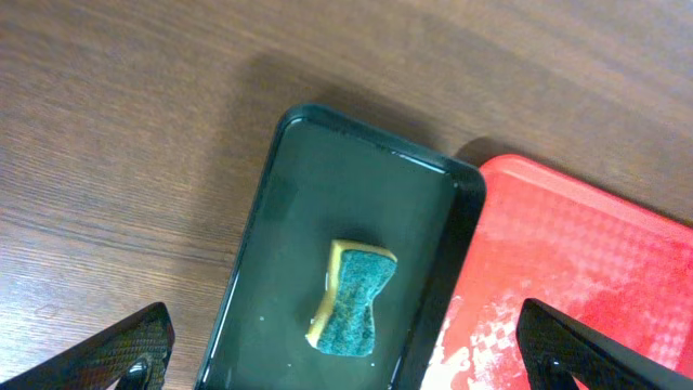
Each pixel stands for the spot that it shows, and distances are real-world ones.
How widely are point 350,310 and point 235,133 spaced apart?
173mm

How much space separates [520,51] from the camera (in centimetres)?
35.2

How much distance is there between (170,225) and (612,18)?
0.494 metres

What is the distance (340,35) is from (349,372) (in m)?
0.305

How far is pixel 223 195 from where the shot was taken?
0.285 meters

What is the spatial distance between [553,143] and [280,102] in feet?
0.949

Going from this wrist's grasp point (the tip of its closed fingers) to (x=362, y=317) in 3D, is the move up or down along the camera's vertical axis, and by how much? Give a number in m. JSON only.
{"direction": "down", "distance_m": 0.070}

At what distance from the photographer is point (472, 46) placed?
1.103 feet

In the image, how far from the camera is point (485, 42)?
1.114ft

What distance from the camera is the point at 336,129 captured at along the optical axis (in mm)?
300

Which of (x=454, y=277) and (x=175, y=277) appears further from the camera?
(x=454, y=277)

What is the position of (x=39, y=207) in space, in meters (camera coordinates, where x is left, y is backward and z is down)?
(0.222, -0.251, 0.009)

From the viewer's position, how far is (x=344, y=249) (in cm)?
29.1

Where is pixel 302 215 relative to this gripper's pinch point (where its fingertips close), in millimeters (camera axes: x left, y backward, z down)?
(37, -207, -17)

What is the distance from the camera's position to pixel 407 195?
327 millimetres

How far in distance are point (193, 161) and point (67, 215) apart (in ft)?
0.316

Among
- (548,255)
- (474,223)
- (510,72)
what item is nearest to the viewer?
(474,223)

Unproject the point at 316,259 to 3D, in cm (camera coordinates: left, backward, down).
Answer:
(2.7, -31.0, 5.6)

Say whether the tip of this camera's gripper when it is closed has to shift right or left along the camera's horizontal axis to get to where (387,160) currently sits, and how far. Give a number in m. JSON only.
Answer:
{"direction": "right", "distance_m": 0.037}

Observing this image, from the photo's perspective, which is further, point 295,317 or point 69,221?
point 295,317

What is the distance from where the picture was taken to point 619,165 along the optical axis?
1.327ft

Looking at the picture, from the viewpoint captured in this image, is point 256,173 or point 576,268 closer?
point 256,173

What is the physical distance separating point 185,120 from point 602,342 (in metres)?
0.283

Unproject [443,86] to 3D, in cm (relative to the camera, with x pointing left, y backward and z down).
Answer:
(-9.1, -33.1, -10.3)

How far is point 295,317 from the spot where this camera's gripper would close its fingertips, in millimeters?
231

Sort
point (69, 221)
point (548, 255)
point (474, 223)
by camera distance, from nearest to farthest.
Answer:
point (69, 221) < point (474, 223) < point (548, 255)

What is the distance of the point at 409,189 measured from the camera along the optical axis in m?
0.327
